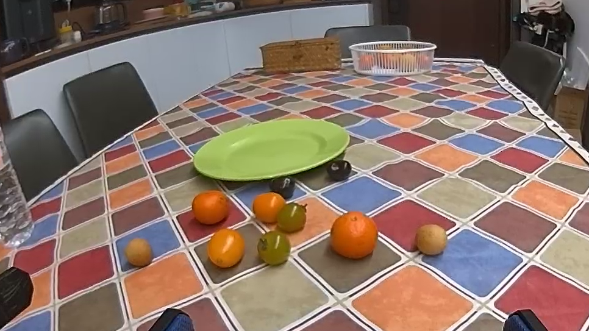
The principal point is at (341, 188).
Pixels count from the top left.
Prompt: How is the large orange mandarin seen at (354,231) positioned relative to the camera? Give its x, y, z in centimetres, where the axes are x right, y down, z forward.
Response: (0.5, 2.6, 29.7)

